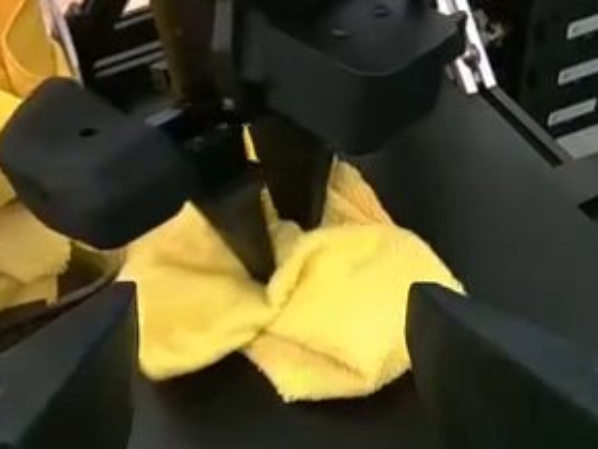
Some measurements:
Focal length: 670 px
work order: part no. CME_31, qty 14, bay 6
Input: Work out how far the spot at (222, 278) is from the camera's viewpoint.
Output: It's about 0.285 metres away.
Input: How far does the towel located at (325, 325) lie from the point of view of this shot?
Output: The towel located at (325, 325) sits about 0.263 metres away.
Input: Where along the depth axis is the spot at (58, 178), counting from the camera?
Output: Somewhere near 0.198 metres.
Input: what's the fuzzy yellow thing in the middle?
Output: a towel
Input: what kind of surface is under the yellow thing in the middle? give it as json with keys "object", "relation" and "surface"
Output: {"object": "yellow towel", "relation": "on", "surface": "black surface"}
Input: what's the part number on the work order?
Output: CME_31
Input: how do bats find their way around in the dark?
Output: many bats use echolocation, making calls and listening for the echoes.
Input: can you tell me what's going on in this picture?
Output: black robot grippers are handling a crumpled yellow towel over a dark surface, with more yellow cloth off to the left.
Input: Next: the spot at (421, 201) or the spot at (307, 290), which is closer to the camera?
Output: That's the spot at (307, 290).
